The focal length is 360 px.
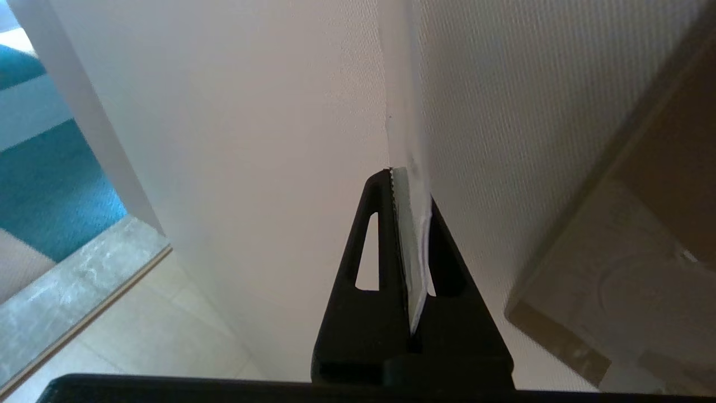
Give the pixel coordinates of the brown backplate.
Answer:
(643, 235)

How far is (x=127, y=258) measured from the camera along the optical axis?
118.3cm

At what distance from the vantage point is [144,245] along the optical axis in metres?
1.219

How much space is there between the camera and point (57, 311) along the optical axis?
103.8 cm

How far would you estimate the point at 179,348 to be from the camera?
3.262ft

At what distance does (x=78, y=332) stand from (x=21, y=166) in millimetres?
929

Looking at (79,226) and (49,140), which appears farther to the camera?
(49,140)

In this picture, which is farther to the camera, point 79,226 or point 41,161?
point 41,161

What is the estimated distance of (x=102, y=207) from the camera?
4.382 feet

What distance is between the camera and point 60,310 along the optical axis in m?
1.041

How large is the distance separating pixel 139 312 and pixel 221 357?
0.996 feet

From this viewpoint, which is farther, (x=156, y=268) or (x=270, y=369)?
(x=156, y=268)

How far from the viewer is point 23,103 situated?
5.904 feet

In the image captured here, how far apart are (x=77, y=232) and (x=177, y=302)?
508 millimetres

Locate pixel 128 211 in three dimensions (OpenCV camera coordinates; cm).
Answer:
(-83.4, 2.2, 131.1)

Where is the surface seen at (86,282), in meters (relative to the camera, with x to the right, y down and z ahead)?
(-0.833, 0.236, 1.109)

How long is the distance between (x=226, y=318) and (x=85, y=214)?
765 millimetres

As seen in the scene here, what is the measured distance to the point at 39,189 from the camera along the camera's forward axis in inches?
55.23
